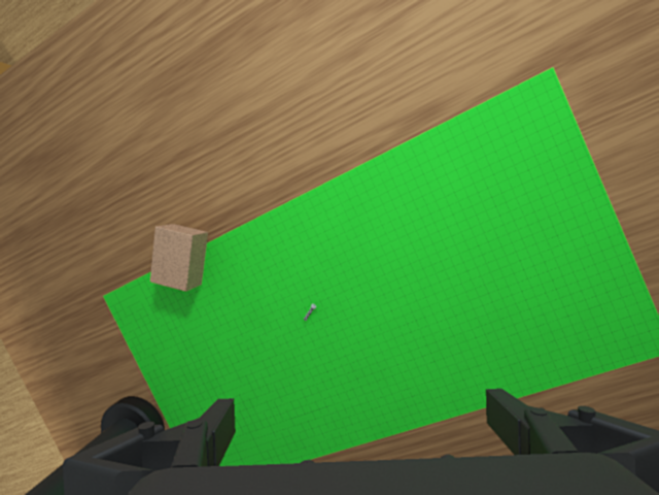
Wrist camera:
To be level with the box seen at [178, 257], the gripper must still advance 292mm.
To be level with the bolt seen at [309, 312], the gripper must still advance 299mm.
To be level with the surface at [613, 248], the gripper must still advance 228mm.
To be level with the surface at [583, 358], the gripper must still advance 246mm.
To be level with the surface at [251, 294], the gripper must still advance 318mm.
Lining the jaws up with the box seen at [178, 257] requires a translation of 190mm left and 44mm up.
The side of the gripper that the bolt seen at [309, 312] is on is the left.
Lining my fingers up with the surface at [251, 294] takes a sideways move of 109mm left.
